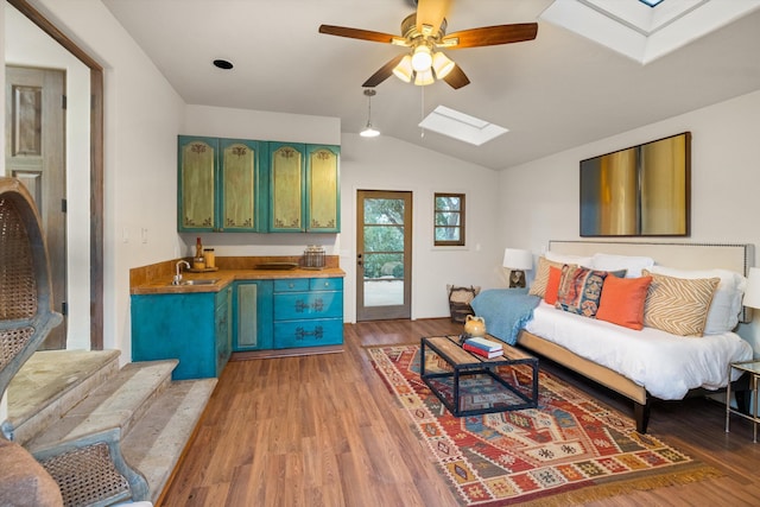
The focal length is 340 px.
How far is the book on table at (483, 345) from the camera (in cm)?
266.8
